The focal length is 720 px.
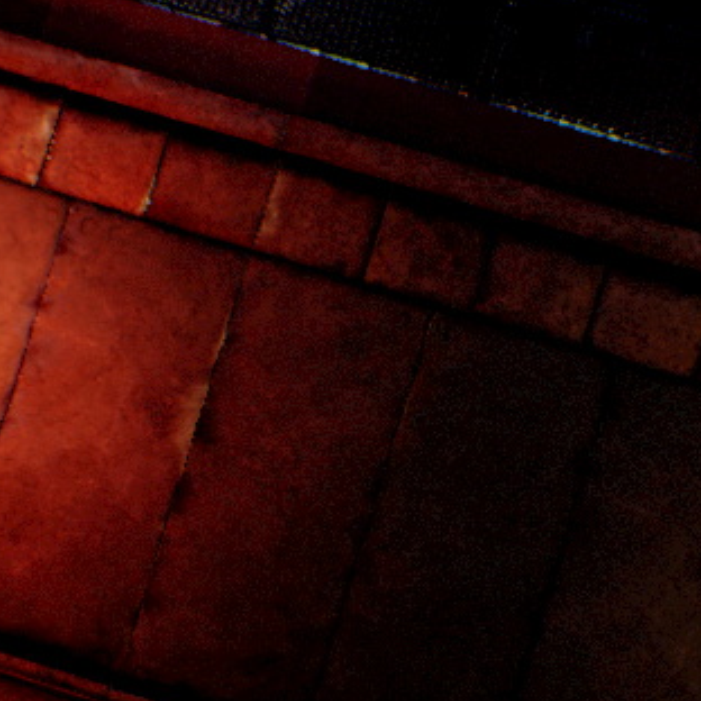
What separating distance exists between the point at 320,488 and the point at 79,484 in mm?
2543

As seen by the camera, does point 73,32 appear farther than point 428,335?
Yes

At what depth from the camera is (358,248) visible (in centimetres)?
782

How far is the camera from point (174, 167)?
8330 mm

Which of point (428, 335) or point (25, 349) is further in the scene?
point (25, 349)

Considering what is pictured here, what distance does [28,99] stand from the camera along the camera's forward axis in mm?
8741

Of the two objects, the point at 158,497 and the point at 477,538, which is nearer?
the point at 477,538

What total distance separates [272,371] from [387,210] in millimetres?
2085

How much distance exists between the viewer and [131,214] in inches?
328

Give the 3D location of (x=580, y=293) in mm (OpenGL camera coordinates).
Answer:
(2419, 586, -7314)

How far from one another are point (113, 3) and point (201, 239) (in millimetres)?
2894

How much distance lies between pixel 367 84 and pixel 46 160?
3520 mm

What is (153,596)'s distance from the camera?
7.68 meters

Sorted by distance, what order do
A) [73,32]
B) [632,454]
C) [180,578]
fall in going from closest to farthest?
1. [632,454]
2. [180,578]
3. [73,32]

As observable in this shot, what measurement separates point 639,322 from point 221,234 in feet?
14.7

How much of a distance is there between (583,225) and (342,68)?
3.19 metres

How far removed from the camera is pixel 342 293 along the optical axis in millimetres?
7813

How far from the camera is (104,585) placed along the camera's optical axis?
7796 millimetres

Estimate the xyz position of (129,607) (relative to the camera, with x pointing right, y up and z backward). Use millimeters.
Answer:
(-2258, -2720, -7712)

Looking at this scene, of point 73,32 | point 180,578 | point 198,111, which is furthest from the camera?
point 73,32

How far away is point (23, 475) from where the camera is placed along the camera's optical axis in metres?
8.14

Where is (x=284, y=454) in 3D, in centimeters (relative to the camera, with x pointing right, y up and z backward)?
(-65, -112, -767)

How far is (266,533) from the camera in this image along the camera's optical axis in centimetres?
756
